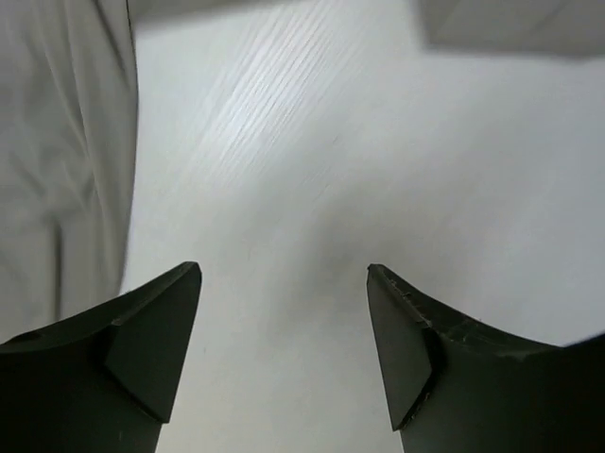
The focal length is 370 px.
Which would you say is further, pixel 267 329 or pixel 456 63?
pixel 267 329

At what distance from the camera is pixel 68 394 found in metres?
0.066

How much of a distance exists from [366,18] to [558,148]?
0.166 metres

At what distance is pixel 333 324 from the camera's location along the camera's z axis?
12.20 inches

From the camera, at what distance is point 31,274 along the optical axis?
0.319 meters

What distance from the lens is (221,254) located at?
301 millimetres

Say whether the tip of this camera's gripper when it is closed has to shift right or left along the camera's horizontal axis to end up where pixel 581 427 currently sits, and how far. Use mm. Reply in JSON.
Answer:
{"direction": "right", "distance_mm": 38}

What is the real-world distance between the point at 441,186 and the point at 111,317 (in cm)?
24.8

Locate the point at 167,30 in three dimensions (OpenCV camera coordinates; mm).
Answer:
(-95, -143, 264)

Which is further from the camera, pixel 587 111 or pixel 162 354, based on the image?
pixel 587 111

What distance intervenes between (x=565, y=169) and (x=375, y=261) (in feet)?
0.501

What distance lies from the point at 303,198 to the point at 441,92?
0.408ft

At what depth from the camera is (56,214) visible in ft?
1.001

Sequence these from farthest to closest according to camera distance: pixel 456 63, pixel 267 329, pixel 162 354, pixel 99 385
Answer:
pixel 267 329, pixel 456 63, pixel 162 354, pixel 99 385

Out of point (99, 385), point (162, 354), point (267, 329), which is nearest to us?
point (99, 385)

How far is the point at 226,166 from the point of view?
284mm

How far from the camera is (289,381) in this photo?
32.6 centimetres

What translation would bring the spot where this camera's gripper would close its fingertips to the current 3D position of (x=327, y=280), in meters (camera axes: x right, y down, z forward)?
(0.029, 0.026, 0.151)

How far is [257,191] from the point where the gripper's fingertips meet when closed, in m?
0.147

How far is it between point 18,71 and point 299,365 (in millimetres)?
327

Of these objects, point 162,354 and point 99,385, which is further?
point 162,354

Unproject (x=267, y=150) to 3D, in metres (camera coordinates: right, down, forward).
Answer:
(-0.023, -0.059, 0.279)

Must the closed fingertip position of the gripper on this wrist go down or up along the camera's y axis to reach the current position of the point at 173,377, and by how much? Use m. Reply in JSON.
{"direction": "down", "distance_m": 0.033}

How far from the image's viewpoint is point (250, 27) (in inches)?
10.22

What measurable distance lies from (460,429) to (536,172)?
26.0 cm

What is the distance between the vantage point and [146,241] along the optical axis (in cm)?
30.3

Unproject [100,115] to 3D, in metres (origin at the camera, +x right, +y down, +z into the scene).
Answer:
(-0.153, -0.087, 0.282)
